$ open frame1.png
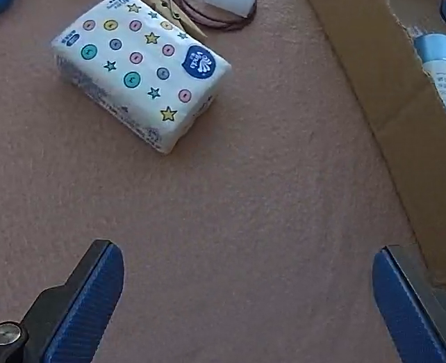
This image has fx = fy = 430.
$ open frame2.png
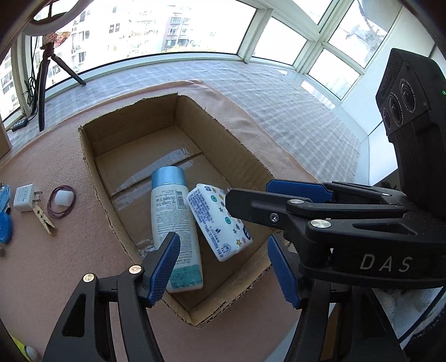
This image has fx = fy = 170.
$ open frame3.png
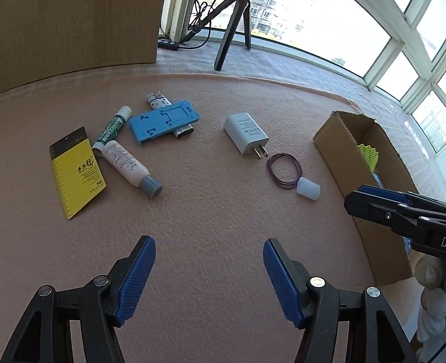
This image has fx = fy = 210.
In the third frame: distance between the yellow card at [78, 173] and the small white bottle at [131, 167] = 5.9cm.
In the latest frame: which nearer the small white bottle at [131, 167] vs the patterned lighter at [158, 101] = The small white bottle.
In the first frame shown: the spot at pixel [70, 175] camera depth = 19.3cm.
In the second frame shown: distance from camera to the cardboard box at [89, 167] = 13.8cm.
